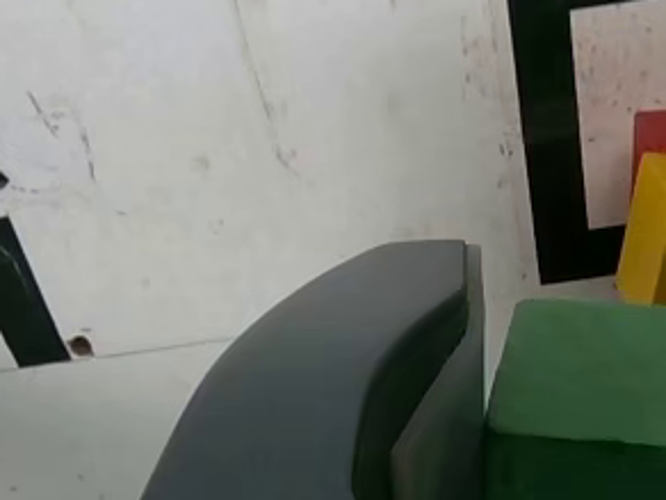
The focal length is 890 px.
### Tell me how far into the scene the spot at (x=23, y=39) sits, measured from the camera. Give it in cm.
28.8 cm

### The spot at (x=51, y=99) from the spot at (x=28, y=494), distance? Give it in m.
0.156 m

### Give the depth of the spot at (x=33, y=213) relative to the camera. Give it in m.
0.309 m

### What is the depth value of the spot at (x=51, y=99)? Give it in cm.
29.4 cm

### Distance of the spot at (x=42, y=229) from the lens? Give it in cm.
31.1 cm

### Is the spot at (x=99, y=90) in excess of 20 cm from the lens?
Yes

